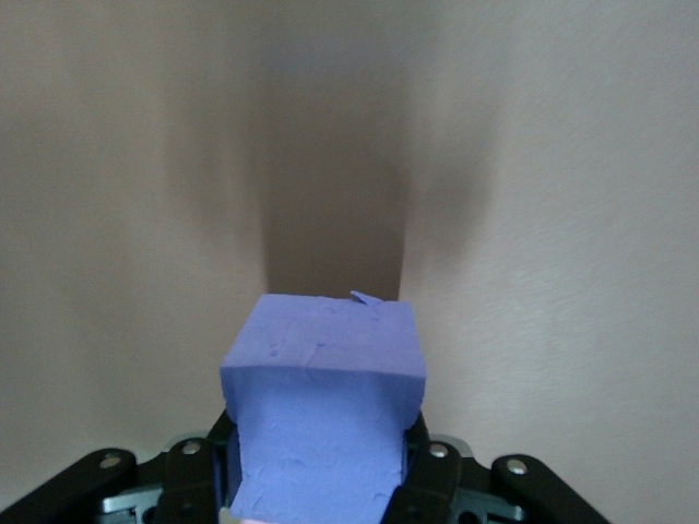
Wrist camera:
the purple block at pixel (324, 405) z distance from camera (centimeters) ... 12.1
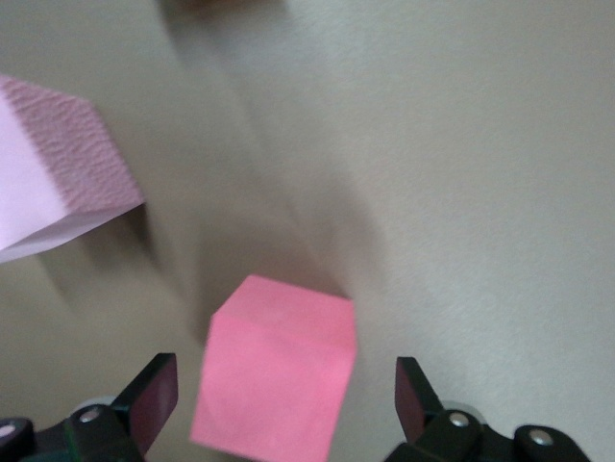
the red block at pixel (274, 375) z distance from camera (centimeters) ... 14.1
